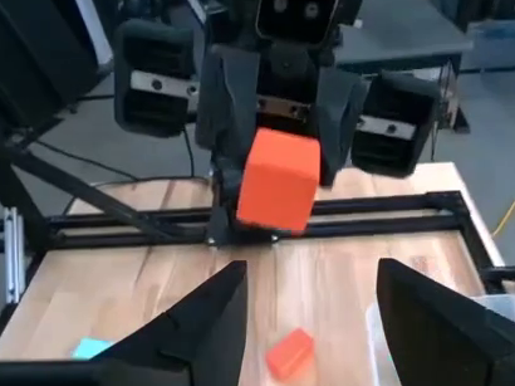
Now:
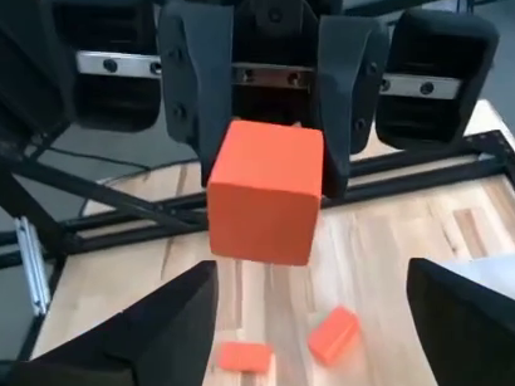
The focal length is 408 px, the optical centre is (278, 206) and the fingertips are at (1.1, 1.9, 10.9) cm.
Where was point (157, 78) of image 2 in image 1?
[189, 98]
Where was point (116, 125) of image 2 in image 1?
[152, 131]
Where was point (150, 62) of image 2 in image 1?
[187, 85]
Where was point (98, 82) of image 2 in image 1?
[138, 96]
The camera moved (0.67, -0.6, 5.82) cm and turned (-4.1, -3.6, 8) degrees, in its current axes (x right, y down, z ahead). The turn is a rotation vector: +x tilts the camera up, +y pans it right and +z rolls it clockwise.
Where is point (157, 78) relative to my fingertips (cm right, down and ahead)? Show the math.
Same point in image 1: (189, 98)
Lens distortion: small
Without the rotation = (189, 98) rotated by (4.1, 3.6, -8) degrees = (198, 80)
Disparity in x = 198 - 157 = 41 px
Pixels from centre = 198 - 278 = -80 px
Depth = (focal length · move right - pixels from centre · move ahead) / disparity = (408 · 0.67 - (-80) · 5.82) / 41 = (273.36 - (-465.6)) / 41 = 738.96 / 41 = 18.0 cm
Right of the camera = (x - centre x) · depth / focal length = (157 - 278) · 18.0 / 408 = -5.3 cm
Down from the camera = (y - centre y) · depth / focal length = (78 - 206) · 18.0 / 408 = -5.6 cm
Offset = (right, down, depth) - fingertips = (-5.3, -5.6, 18.0) - (1.1, 1.9, 10.9) = (-6.4, -7.5, 7.1) cm
Would closing now pinch that exact spot? no
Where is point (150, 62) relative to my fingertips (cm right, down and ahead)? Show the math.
Same point in image 1: (187, 85)
Lens distortion: small
Without the rotation = (187, 85) rotated by (4.1, 3.6, -8) degrees = (194, 67)
Disparity in x = 194 - 150 = 44 px
Pixels from centre = 194 - 278 = -84 px
Depth = (focal length · move right - pixels from centre · move ahead) / disparity = (408 · 0.67 - (-84) · 5.82) / 44 = (273.36 - (-488.88)) / 44 = 762.24 / 44 = 17.3 cm
Right of the camera = (x - centre x) · depth / focal length = (150 - 278) · 17.3 / 408 = -5.4 cm
Down from the camera = (y - centre y) · depth / focal length = (62 - 206) · 17.3 / 408 = -6.1 cm
Offset = (right, down, depth) - fingertips = (-5.4, -6.1, 17.3) - (1.1, 1.9, 10.9) = (-6.5, -8.0, 6.4) cm
Would closing now pinch that exact spot? no
